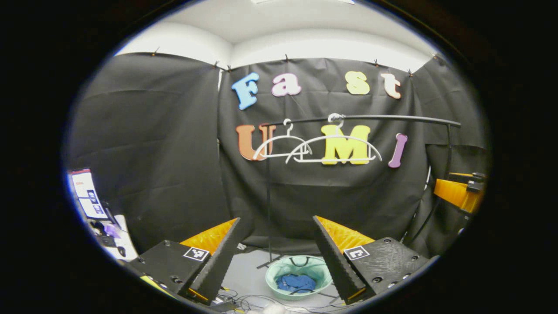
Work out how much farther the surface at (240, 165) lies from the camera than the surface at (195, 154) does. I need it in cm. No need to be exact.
20 centimetres

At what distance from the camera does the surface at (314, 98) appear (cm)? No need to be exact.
82 centimetres

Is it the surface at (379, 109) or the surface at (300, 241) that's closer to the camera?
the surface at (379, 109)

